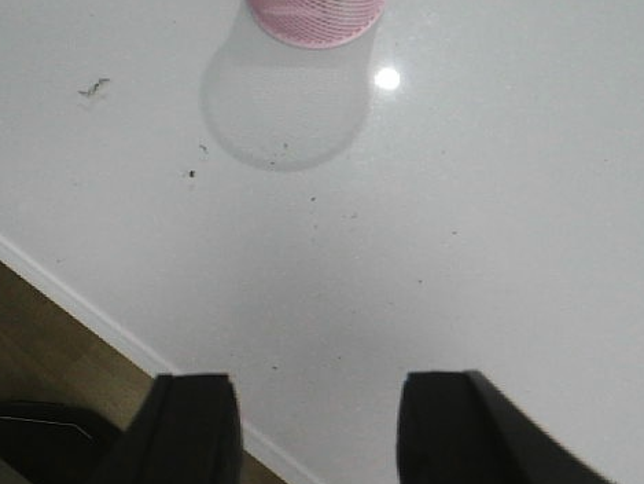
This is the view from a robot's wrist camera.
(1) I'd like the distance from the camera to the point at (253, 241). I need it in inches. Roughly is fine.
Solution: 13 inches.
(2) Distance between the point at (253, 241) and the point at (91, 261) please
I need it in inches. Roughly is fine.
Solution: 3 inches.
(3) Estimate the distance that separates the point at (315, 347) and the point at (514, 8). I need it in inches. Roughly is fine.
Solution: 9 inches.
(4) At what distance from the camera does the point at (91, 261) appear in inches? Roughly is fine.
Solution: 13 inches.
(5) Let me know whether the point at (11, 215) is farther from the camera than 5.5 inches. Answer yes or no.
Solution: Yes.
